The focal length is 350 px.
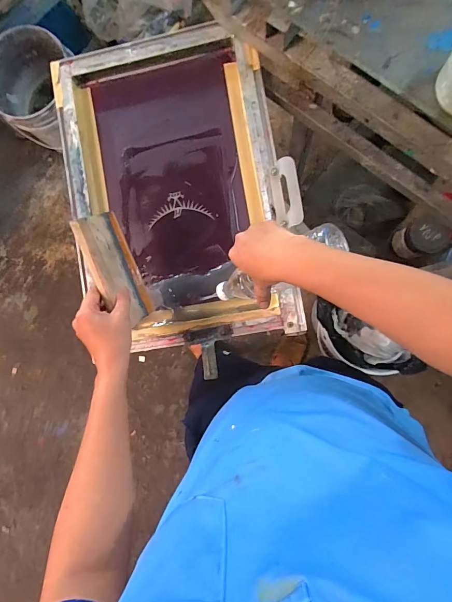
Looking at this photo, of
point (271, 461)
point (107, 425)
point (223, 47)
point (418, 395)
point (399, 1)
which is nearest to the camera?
point (271, 461)

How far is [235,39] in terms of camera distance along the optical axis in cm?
63.2

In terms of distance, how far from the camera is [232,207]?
2.125ft

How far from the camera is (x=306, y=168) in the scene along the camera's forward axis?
1115 millimetres

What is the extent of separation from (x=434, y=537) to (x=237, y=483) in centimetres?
14.3

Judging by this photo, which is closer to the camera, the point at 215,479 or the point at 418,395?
the point at 215,479

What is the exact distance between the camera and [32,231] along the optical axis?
1443 mm

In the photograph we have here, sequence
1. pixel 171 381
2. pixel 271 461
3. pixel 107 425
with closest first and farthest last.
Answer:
1. pixel 271 461
2. pixel 107 425
3. pixel 171 381

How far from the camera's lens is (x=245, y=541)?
0.240 m

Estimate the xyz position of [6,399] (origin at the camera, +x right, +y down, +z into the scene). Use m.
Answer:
(-0.906, 0.405, 1.431)

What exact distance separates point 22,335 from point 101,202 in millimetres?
1028

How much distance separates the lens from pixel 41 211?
1.448 metres

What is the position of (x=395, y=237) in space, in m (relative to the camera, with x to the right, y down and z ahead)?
(0.507, -0.191, 1.037)

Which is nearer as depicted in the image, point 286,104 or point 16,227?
point 286,104

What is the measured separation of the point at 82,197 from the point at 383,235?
39.82 inches

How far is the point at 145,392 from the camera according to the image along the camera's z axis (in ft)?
4.481

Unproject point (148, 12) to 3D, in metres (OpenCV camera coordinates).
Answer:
(-0.267, -0.996, 1.197)

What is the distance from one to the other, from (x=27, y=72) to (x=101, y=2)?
0.337 m

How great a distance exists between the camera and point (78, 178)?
0.655m

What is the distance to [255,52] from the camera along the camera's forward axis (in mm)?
624

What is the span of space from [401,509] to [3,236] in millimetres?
1653

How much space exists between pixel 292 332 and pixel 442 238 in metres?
0.605
